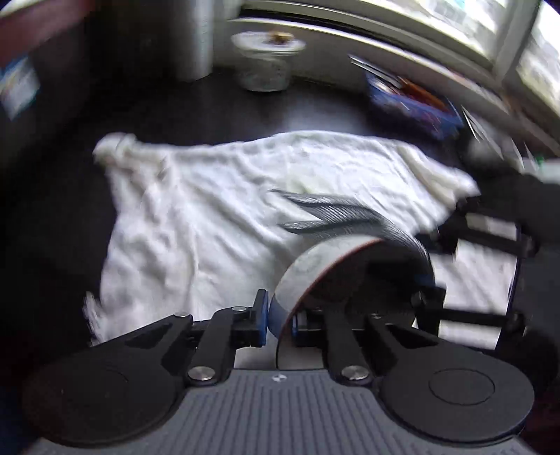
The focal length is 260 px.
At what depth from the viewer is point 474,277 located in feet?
0.75

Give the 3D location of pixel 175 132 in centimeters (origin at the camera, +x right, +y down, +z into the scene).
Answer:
(-13.7, -13.5, 31.1)

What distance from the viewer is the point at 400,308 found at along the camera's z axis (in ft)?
0.50

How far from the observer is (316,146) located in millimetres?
312

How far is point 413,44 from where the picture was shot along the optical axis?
1.158ft

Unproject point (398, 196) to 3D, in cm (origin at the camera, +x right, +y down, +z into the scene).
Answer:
(14.2, -4.4, 28.3)

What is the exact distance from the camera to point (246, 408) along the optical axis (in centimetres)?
4.9

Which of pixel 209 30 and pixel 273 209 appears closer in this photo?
pixel 273 209

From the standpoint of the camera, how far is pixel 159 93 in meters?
0.37

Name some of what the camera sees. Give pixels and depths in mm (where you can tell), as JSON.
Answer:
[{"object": "paper towel roll", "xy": [194, 42], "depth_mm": 340}, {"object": "scrubber", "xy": [335, 213]}, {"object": "glass jar", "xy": [267, 59]}, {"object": "white towel", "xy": [209, 209], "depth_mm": 247}, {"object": "blue box", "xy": [413, 102], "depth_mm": 322}, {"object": "dark counter", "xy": [315, 104], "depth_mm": 378}]

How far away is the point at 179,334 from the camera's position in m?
0.08

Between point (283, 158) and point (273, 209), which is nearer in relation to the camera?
point (273, 209)

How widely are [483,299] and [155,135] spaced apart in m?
0.45

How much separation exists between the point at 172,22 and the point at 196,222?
1.178 feet

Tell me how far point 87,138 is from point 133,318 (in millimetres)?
292

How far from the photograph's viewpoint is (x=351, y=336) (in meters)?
0.08

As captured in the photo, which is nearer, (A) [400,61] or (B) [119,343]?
(B) [119,343]

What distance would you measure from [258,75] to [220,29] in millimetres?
151
